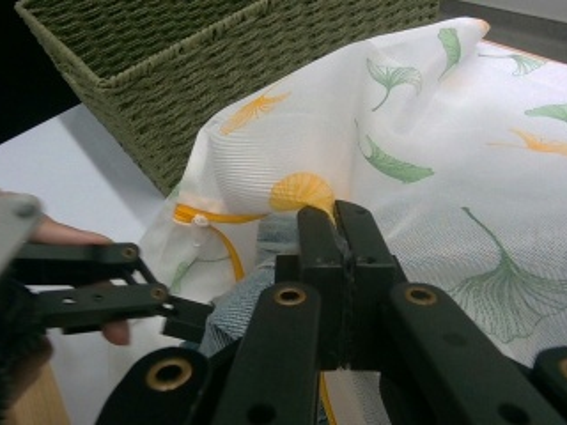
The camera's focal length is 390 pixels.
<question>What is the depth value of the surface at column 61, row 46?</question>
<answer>Close to 31.6 centimeters.</answer>
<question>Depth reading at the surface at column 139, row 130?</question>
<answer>Somewhere near 29.6 centimeters.</answer>
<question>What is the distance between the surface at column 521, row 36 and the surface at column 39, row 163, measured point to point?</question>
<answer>I get 172.2 centimeters.</answer>
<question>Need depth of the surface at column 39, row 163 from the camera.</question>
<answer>The camera is 42.2 centimeters from the surface at column 39, row 163.</answer>
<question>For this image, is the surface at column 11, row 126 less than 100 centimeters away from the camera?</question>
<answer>Yes.</answer>
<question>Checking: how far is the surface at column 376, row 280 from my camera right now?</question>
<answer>The camera is 7.9 centimeters from the surface at column 376, row 280.</answer>
